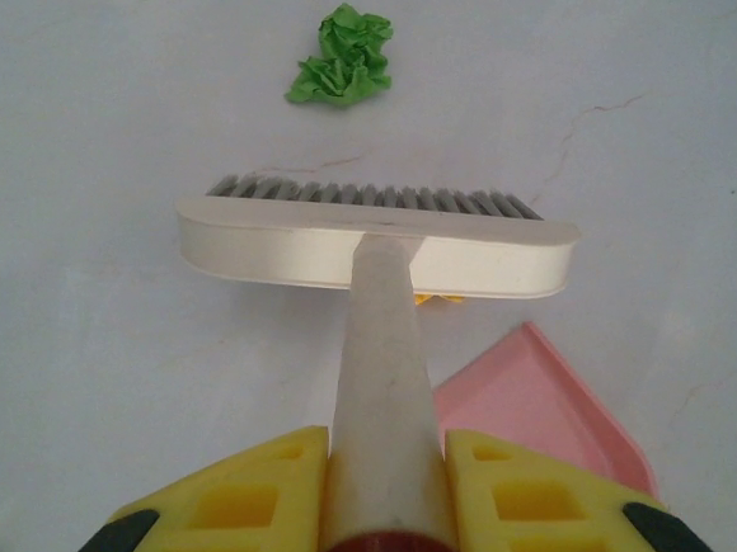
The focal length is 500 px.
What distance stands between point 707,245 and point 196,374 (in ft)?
1.18

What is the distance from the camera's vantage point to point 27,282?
0.28m

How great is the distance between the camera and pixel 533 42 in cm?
36.7

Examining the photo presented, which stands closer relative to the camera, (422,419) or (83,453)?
(422,419)

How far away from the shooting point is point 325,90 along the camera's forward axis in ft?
1.02

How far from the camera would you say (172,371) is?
0.914 ft

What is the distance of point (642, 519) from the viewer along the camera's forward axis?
0.206 ft

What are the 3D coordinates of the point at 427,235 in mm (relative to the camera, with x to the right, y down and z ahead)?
(21, -14, 177)

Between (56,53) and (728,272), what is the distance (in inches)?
18.67

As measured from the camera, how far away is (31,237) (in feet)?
0.93

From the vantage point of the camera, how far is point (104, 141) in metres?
0.30

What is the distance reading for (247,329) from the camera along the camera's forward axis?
0.29 meters

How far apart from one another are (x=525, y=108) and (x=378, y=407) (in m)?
0.32

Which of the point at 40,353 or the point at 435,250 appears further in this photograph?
the point at 40,353

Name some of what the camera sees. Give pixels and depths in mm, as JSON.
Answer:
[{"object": "green wad", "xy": [341, 55], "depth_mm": 315}, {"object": "brush", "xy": [376, 243], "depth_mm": 173}]

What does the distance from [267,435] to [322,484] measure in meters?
0.21

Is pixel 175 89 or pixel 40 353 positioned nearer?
pixel 40 353

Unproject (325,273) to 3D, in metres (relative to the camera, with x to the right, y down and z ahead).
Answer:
(-0.015, -0.001, 0.182)
